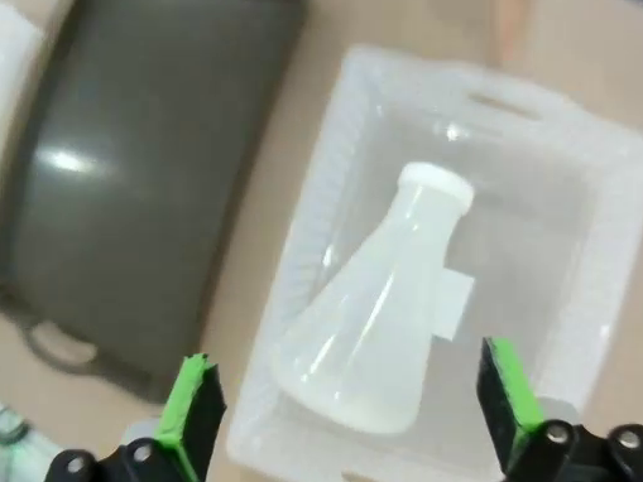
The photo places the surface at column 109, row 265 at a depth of 0.399 m.
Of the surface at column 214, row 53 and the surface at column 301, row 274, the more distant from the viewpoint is the surface at column 214, row 53.
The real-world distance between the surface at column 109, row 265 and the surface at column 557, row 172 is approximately 0.397 m.
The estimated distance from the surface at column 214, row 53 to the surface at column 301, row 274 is 0.221 m.
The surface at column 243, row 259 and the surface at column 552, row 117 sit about 0.258 m from each other.
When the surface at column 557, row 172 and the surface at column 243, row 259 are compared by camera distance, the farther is the surface at column 243, row 259.
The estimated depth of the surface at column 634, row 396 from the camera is 0.300 m.
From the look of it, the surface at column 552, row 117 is 0.264 m from the camera.
